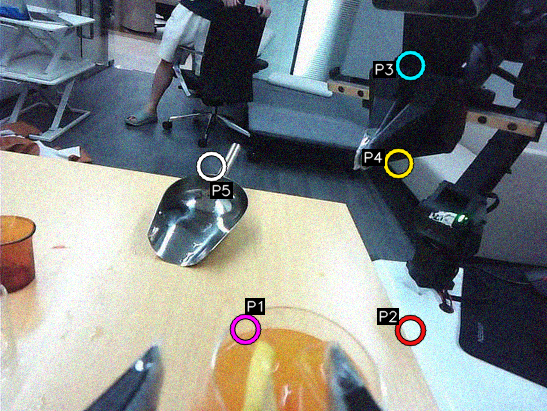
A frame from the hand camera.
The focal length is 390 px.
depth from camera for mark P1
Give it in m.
It's about 0.159 meters away.
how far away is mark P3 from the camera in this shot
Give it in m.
Mark P3 sits about 0.308 meters away.
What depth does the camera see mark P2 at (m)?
Somewhere near 0.478 meters.
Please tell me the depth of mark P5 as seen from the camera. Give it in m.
It's roughly 2.697 meters from the lens.
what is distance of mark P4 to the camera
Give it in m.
Mark P4 sits about 2.685 meters away.
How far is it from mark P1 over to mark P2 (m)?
roughly 0.377 meters
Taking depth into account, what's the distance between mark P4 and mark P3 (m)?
It comes to 2.487 meters.
